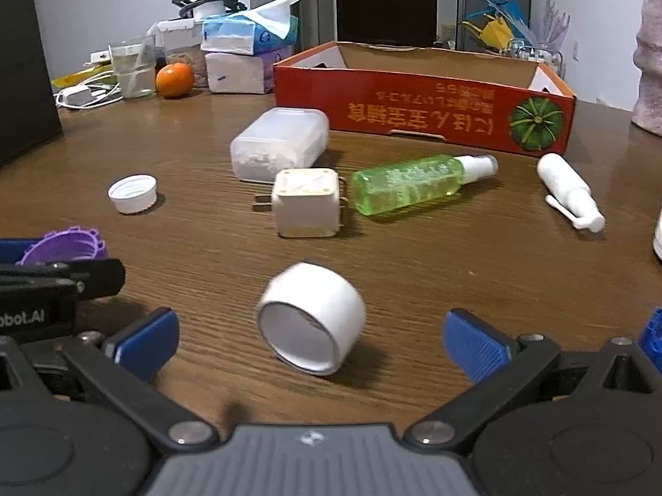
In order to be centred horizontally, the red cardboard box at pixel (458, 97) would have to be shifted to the left.
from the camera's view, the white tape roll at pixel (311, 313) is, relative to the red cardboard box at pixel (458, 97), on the left.
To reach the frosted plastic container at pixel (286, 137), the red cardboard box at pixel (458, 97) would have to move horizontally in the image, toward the left.
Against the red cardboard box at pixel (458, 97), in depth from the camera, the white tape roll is closer.
